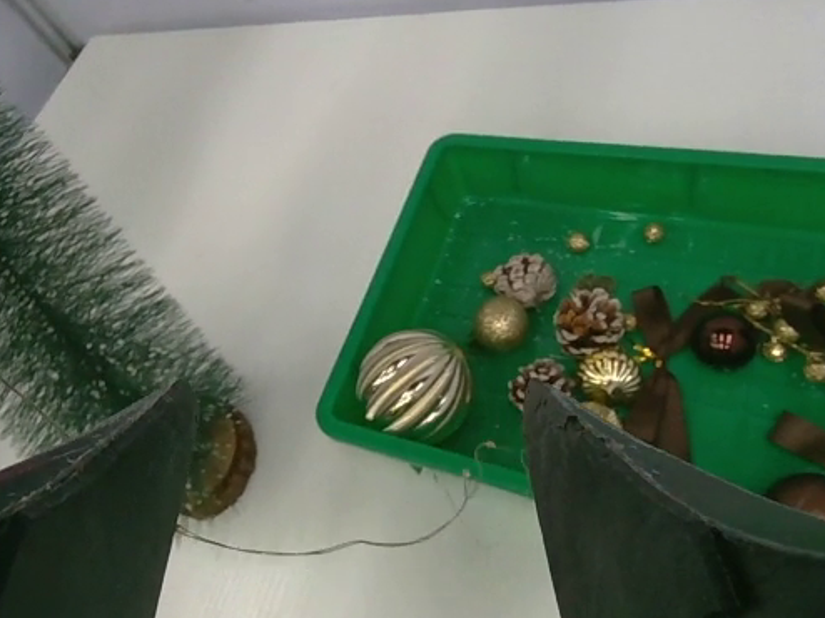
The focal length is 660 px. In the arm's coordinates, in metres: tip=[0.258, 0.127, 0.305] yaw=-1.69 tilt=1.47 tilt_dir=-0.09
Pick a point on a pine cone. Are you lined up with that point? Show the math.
Pine cone: at (588, 319)
Where the gripper would land if lowered straight down: (528, 609)
Error right in the image ≈ 0.065 m
Error up in the image ≈ 0.157 m
Image right, in the arm's axes = (cos(yaw), sin(yaw)) = (cos(-1.69), sin(-1.69)) = (-0.119, -0.993)
Image up, in the arm's axes = (-sin(yaw), cos(yaw)) = (0.993, -0.119)
Move = error right · image right + error up · image up = 0.065 · (-0.119, -0.993) + 0.157 · (0.993, -0.119) = (0.148, -0.083) m
Target = tip + move = (0.258, 0.127) + (0.148, -0.083) = (0.406, 0.044) m
Length of the move = √(0.148² + (-0.083)²) = 0.170 m
Lined up (within 0.02 m)? 0.170 ≥ 0.02, so no
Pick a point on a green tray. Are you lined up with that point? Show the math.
Green tray: at (755, 217)
Where the gripper would land if lowered straight down: (528, 609)
Error right in the image ≈ 0.186 m
Error up in the image ≈ 0.225 m
Image right, in the arm's axes = (cos(yaw), sin(yaw)) = (cos(-1.69), sin(-1.69)) = (-0.119, -0.993)
Image up, in the arm's axes = (-sin(yaw), cos(yaw)) = (0.993, -0.119)
Move = error right · image right + error up · image up = 0.186 · (-0.119, -0.993) + 0.225 · (0.993, -0.119) = (0.201, -0.211) m
Target = tip + move = (0.258, 0.127) + (0.201, -0.211) = (0.459, -0.084) m
Length of the move = √(0.201² + (-0.211)²) = 0.291 m
Lined up (within 0.02 m)? 0.291 ≥ 0.02, so no
